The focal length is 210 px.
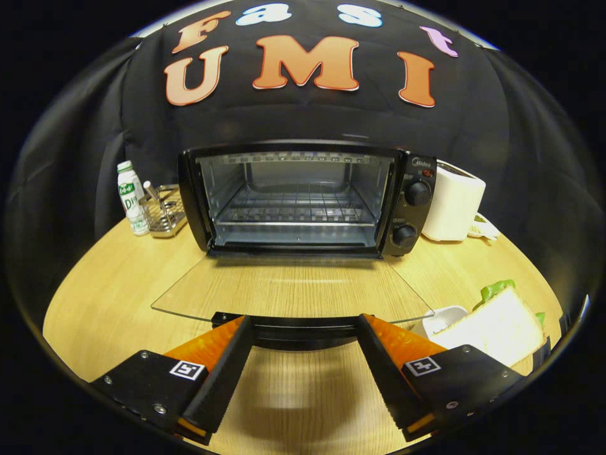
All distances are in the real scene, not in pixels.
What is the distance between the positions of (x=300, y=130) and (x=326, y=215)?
0.41 metres

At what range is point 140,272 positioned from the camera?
0.851 ft

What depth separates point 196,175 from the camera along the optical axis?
225mm

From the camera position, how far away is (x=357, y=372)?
0.15 metres

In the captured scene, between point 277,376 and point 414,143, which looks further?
point 414,143

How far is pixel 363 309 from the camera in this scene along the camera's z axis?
22.7 cm

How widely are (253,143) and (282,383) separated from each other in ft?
0.93

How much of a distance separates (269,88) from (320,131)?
237 millimetres

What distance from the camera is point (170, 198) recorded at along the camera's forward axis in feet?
1.75

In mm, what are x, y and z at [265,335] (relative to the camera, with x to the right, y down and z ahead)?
(-29, 93, 135)

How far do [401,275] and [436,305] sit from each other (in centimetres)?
8.0

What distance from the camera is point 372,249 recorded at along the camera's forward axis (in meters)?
0.29

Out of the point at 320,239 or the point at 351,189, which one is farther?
the point at 351,189

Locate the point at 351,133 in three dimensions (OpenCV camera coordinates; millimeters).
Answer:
(155, -348, 592)

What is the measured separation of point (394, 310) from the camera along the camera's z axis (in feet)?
0.73

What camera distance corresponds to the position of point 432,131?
0.56 metres

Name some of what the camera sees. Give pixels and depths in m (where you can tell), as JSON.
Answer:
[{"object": "wire rack", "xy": [295, 212]}, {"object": "small metal rack", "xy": [166, 212], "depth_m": 0.335}, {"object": "green label", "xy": [131, 197], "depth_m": 0.306}, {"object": "table", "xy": [106, 297]}, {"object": "sandwich", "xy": [497, 325]}, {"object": "white appliance", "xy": [453, 198], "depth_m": 0.297}]

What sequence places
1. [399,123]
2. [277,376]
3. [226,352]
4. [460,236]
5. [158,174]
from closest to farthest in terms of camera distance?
1. [226,352]
2. [277,376]
3. [460,236]
4. [399,123]
5. [158,174]
